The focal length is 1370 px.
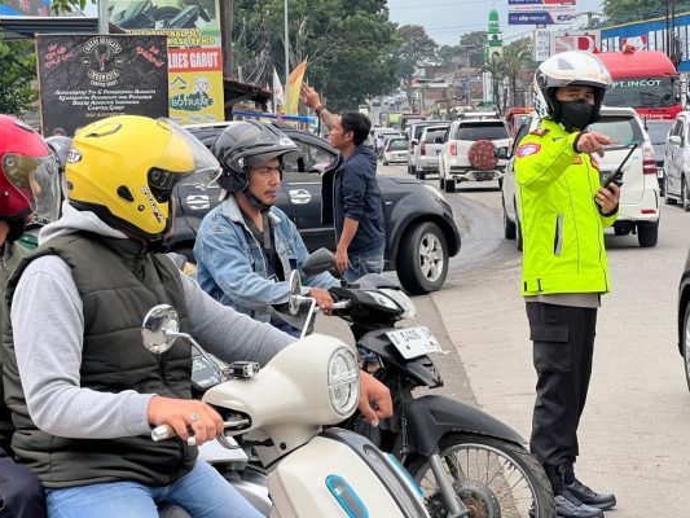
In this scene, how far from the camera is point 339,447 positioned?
3.20 metres

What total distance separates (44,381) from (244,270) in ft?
7.38

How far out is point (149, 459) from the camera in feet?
10.6

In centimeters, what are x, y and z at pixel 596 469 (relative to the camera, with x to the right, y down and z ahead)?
(128, 107, 701)

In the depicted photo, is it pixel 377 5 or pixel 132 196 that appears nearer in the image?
pixel 132 196

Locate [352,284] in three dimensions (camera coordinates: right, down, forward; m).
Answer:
(0.03, 0.09, 5.11)

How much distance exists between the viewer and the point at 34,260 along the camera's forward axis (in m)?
3.19

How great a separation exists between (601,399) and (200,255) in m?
4.16

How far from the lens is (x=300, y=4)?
68.6 m

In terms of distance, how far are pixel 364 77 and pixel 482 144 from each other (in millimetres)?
43306

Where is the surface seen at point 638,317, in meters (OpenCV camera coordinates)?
(2.61, 0.52, 12.21)

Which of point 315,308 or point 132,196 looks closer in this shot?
point 132,196

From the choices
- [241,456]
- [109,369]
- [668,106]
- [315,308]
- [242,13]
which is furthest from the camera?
[242,13]

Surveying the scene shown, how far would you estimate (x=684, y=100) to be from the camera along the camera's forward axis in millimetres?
42807

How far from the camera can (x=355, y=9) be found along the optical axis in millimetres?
72217

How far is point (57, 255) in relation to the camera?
3.20 meters

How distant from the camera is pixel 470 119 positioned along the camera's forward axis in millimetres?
35205

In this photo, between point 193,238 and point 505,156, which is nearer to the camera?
point 193,238

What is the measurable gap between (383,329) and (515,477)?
77 centimetres

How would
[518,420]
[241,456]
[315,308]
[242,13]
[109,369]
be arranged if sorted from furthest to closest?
[242,13]
[518,420]
[241,456]
[315,308]
[109,369]

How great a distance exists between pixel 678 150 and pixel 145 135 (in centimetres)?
2296

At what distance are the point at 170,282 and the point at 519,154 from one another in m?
2.67

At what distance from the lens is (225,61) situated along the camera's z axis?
3291 centimetres
